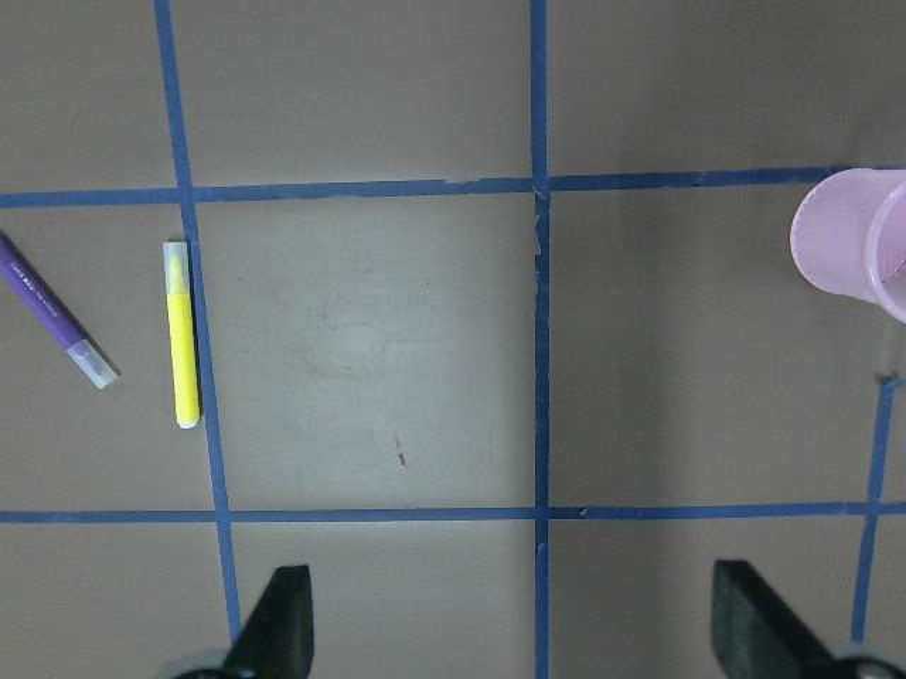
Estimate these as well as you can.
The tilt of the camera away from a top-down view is 13°.
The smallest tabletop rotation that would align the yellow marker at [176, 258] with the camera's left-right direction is 90°.
